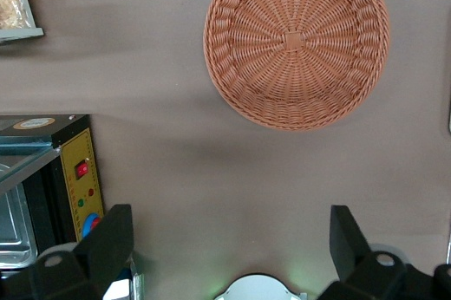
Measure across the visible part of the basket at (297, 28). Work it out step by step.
True size ≈ 28.8 cm
Edges: (204, 36), (388, 36)
Size in pixels = 388 − 204 = 184 px
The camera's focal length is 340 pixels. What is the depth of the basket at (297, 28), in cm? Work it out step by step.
Depth = focal length × true size ÷ size in pixels = 340 × 28.8 ÷ 184 = 53.2 cm
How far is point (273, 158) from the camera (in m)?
0.64
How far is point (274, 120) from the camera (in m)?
0.57
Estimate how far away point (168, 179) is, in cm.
65.9
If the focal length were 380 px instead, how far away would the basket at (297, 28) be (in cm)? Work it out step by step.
Depth = focal length × true size ÷ size in pixels = 380 × 28.8 ÷ 184 = 59.5 cm
